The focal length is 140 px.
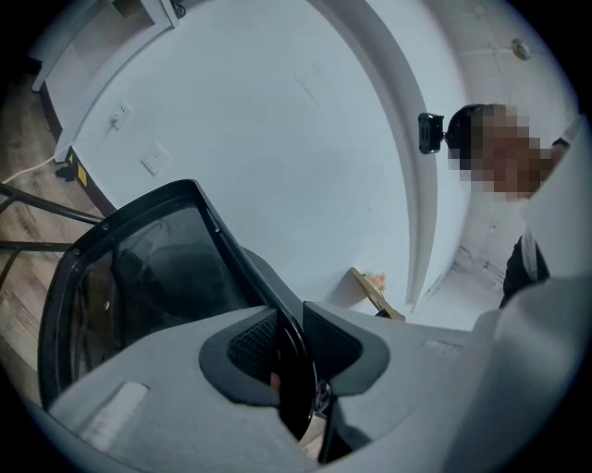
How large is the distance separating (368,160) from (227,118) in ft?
2.139

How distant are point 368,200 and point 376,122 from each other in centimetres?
42.0

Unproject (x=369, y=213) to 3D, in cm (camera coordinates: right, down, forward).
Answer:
(44.7, -12.1, 75.7)

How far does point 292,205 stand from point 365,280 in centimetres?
64.9

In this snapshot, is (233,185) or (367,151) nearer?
(233,185)

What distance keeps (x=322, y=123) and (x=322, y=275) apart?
0.814 metres

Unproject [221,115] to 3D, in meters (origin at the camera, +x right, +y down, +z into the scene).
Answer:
(-0.248, -0.409, 0.362)

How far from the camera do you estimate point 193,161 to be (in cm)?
39.9

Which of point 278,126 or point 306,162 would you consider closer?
point 278,126

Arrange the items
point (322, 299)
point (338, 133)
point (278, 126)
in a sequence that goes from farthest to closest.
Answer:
point (322, 299) > point (338, 133) > point (278, 126)

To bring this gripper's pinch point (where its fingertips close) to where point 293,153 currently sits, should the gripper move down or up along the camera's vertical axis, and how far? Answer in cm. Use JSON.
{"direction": "up", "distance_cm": 36.8}

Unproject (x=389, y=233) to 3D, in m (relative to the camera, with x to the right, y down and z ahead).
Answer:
(0.708, -0.008, 0.906)

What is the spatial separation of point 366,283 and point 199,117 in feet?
3.730

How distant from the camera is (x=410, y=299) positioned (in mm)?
2064

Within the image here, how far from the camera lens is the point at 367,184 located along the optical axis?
66.5 cm

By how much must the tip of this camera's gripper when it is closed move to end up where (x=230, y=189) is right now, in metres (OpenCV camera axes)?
(-0.244, -0.222, 0.377)

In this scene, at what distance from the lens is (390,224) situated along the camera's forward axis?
2.853 ft

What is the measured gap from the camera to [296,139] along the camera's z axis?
1.568 ft

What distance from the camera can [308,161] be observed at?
52.9 cm

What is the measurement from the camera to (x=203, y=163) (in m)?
0.413

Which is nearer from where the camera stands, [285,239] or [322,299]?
[285,239]

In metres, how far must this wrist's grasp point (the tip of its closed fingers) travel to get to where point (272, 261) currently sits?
0.594

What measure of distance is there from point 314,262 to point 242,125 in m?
0.729

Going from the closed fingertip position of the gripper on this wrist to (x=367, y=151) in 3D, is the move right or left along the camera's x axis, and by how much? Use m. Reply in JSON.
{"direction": "right", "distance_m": 0.359}

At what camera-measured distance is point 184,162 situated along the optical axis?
1.271ft

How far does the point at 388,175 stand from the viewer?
2.239 ft

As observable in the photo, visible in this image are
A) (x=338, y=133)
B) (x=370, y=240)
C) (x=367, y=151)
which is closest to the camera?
(x=338, y=133)
